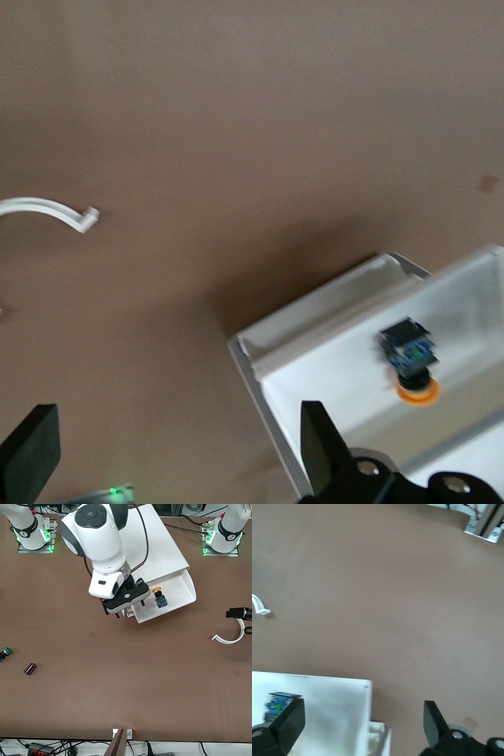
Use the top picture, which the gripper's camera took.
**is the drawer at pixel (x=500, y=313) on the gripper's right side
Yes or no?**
Yes.

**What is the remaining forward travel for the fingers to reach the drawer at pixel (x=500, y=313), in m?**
0.243 m.

